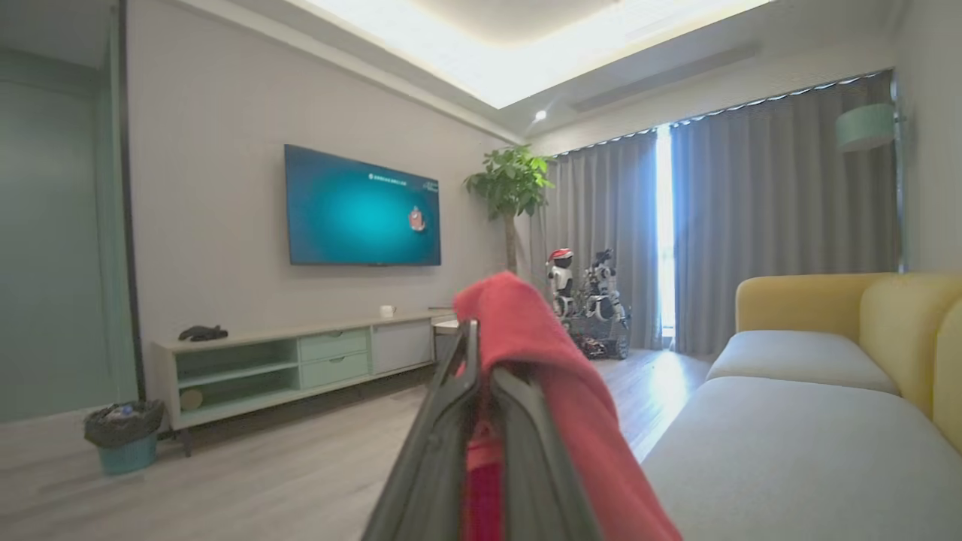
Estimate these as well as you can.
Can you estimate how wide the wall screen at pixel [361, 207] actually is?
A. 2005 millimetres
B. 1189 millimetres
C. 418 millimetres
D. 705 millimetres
D

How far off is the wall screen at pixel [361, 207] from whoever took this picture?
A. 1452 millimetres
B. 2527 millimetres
B

